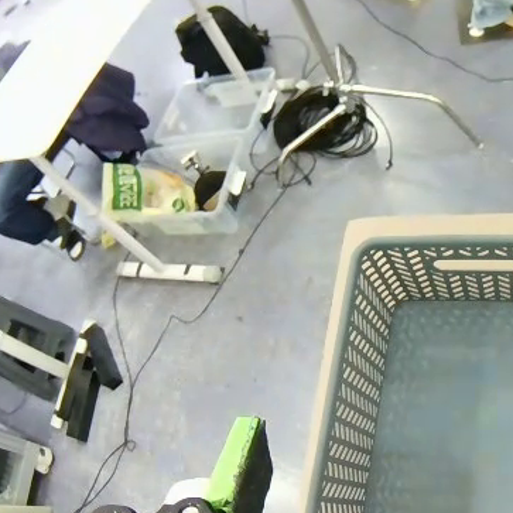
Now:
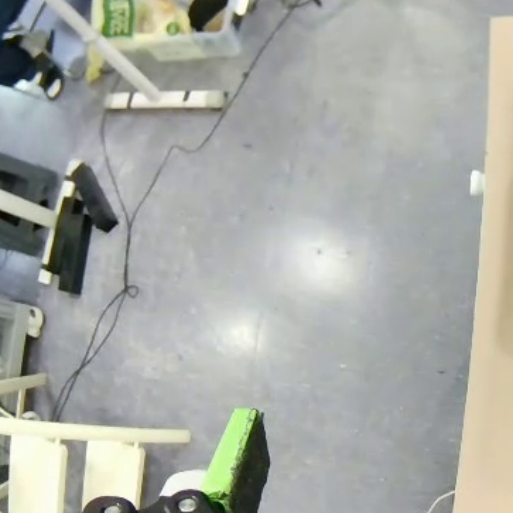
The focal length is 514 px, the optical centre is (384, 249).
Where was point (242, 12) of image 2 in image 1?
[237, 191]
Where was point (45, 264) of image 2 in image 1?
[57, 411]
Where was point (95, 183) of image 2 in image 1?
[105, 343]
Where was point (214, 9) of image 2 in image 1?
[214, 187]
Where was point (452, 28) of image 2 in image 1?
[430, 202]
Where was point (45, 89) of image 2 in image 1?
[68, 250]
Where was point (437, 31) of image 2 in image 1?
[415, 206]
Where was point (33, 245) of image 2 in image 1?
[48, 391]
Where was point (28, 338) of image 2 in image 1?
[37, 473]
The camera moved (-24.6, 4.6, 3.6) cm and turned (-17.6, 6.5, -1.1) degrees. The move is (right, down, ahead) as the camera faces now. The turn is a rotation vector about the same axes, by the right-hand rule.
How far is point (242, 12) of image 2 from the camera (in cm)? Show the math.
Same point in image 1: (237, 191)
Lens distortion: too large to triangulate
Depth ~ 157.2 cm
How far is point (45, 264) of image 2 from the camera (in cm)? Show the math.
Same point in image 1: (57, 411)
Lens distortion: too large to triangulate
Depth ~ 154.5 cm
